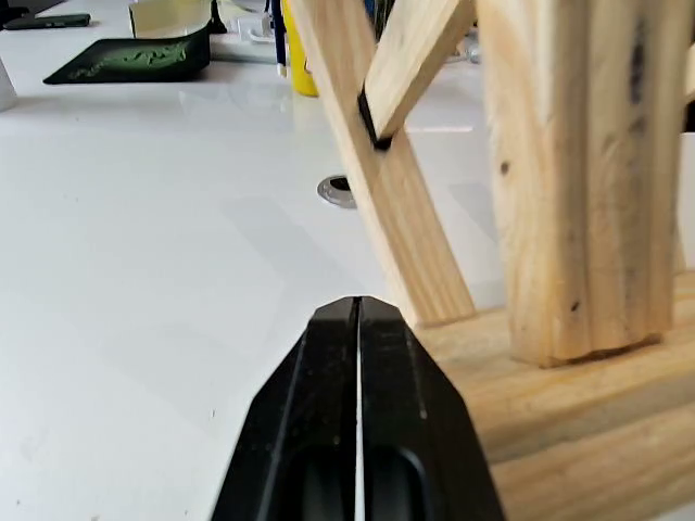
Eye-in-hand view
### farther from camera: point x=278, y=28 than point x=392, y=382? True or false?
true

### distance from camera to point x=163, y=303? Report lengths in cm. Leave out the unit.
21.3

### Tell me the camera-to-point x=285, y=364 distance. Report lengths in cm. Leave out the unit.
6.6

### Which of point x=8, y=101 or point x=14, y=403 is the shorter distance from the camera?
point x=14, y=403

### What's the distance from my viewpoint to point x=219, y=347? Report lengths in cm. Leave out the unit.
19.3

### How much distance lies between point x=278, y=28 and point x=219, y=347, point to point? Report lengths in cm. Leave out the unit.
50.4

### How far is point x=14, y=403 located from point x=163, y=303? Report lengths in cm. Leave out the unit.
8.4

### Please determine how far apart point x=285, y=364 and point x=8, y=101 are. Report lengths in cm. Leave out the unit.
61.9

